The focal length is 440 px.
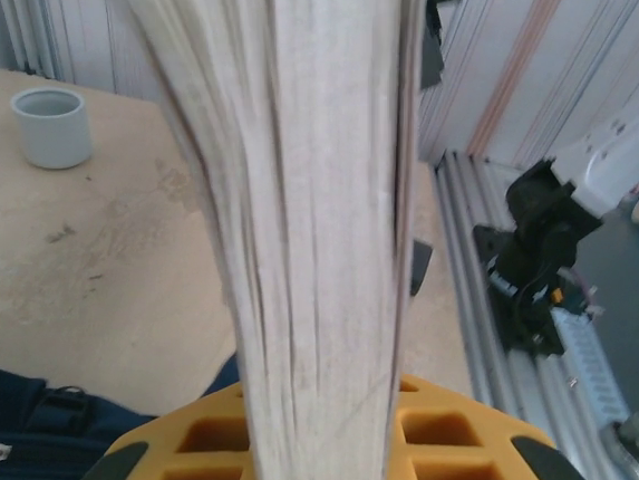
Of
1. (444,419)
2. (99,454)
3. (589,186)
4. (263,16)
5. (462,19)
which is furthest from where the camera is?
(462,19)

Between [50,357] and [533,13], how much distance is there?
734 millimetres

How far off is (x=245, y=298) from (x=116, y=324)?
0.387m

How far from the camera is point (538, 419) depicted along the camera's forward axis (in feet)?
1.337

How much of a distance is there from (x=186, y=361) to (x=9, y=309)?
16.1cm

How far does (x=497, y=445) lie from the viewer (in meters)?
0.061

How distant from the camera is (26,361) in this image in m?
0.350

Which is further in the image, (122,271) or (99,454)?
(122,271)

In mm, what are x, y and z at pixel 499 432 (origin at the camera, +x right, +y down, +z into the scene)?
(26, 28, 64)

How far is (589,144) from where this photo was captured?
1.310ft

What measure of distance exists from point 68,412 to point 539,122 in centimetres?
76.1

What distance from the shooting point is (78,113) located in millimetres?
502

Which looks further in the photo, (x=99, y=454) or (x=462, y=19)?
(x=462, y=19)

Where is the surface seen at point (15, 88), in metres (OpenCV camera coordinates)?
(-0.452, -0.224, 0.639)

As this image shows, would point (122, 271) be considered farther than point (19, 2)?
No

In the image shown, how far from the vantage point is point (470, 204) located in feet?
2.153

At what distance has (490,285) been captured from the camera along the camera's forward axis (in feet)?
1.709

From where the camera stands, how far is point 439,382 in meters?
0.416

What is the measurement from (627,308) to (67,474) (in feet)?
2.021

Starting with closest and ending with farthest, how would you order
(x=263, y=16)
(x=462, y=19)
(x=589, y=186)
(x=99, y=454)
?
1. (x=263, y=16)
2. (x=99, y=454)
3. (x=589, y=186)
4. (x=462, y=19)

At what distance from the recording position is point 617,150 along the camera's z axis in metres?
0.375

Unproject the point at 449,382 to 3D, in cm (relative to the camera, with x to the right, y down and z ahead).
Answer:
(12.5, 13.6, 41.9)

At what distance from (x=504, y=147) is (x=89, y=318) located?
0.691m
